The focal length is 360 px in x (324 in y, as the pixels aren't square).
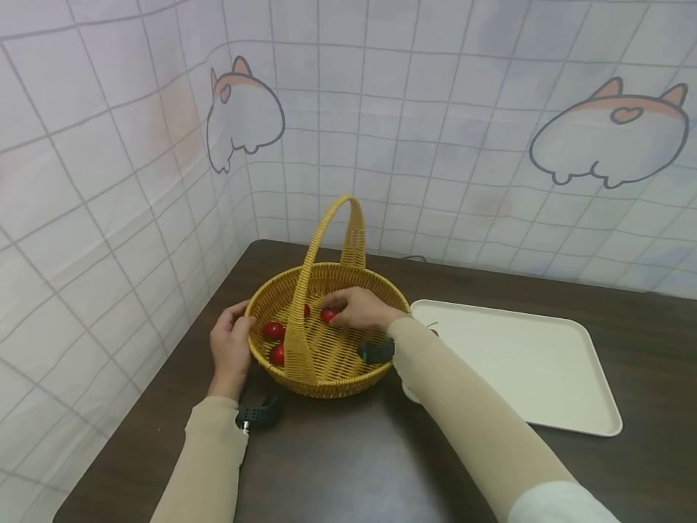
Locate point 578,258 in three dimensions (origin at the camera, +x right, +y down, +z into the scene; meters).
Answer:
(0.459, -0.006, 0.718)

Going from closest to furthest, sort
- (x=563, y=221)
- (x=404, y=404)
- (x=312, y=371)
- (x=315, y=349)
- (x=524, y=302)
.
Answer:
1. (x=312, y=371)
2. (x=404, y=404)
3. (x=315, y=349)
4. (x=563, y=221)
5. (x=524, y=302)

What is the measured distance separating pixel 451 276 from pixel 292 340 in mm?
530

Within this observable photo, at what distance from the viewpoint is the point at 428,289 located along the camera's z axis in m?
0.847

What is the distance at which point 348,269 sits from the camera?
0.647 m

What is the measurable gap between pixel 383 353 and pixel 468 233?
0.375 metres

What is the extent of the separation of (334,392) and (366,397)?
0.057 m

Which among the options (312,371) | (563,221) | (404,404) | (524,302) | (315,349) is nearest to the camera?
(312,371)

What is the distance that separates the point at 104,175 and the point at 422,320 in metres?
0.511

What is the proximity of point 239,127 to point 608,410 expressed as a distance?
2.441 ft

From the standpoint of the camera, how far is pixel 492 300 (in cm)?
79.6

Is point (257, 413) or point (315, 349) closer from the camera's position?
point (257, 413)

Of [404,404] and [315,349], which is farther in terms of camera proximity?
[315,349]

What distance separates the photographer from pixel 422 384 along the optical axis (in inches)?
16.81

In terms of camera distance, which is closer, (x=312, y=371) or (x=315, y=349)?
(x=312, y=371)

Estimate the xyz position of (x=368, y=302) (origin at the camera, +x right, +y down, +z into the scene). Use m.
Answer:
(0.031, 0.067, 0.539)

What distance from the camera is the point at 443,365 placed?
0.412 metres

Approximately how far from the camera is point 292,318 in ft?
1.251

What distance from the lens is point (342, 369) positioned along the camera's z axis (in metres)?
0.565

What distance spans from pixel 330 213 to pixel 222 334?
0.869ft

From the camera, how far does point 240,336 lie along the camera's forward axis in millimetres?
500

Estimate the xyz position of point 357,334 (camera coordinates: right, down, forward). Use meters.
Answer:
(0.015, 0.139, 0.618)

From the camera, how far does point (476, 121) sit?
56.7 cm
